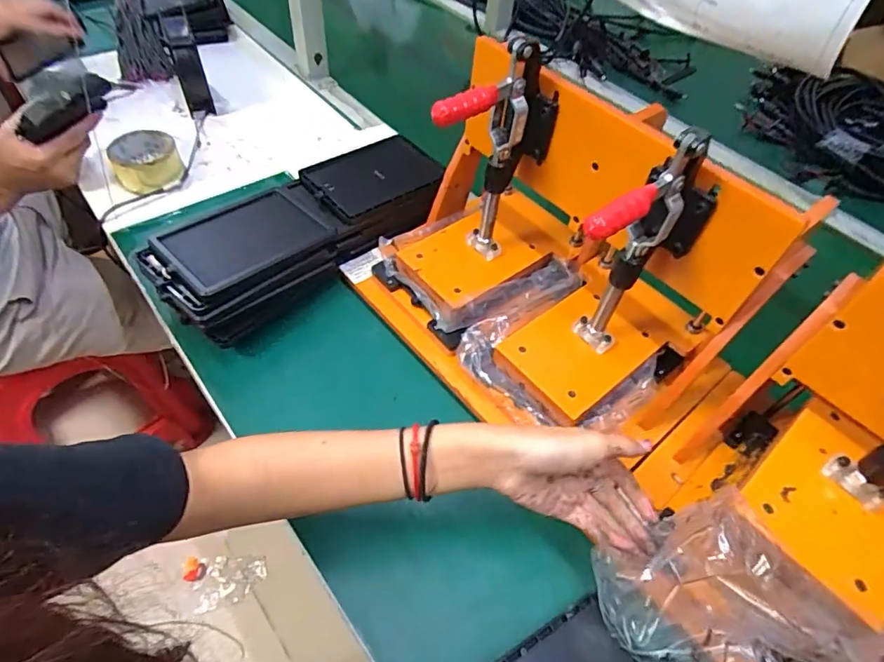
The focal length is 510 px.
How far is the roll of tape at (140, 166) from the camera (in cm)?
69.7
